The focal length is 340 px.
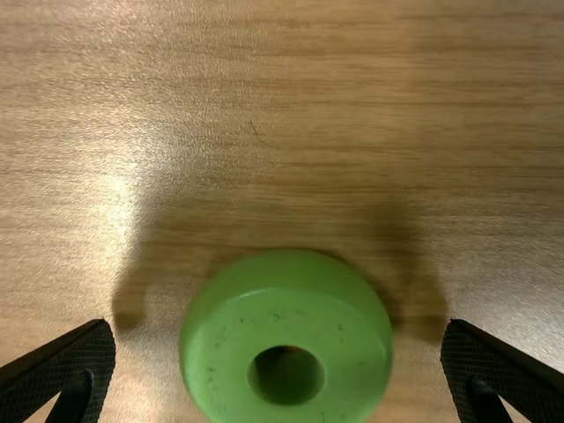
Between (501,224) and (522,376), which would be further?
(501,224)

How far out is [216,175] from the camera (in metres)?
0.084

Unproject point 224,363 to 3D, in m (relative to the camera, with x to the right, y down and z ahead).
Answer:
(-0.012, 0.034, 0.077)

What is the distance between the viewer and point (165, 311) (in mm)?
97

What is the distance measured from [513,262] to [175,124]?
0.303 ft

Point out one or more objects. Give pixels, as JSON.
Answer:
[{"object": "light green ring", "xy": [211, 353]}]

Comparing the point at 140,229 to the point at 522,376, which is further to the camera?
the point at 140,229

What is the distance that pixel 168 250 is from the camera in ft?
0.297

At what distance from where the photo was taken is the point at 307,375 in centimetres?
8.4

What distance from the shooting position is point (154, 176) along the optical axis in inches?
3.31

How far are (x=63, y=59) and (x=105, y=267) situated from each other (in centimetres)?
5.2

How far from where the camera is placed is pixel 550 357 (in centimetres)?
9.8

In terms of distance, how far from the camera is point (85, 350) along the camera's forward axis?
3.25 inches

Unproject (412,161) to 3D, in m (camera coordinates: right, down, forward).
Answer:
(0.032, -0.012, 0.081)

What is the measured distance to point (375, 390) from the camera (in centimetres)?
7.9

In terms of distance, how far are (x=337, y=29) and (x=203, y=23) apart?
0.029m
